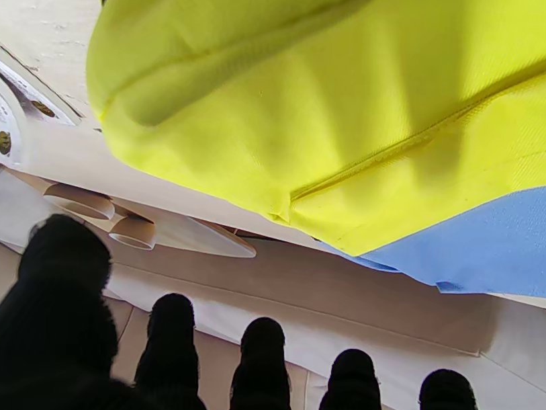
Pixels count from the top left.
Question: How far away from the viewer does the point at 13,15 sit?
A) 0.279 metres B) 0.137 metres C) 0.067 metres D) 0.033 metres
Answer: A

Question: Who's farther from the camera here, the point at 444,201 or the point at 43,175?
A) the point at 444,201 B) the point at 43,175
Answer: B

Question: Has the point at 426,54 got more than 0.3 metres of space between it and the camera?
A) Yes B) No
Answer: B

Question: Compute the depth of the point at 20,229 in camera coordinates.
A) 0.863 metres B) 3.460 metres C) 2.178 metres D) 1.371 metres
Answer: A

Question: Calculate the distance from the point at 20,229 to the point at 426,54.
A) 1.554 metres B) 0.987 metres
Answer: B

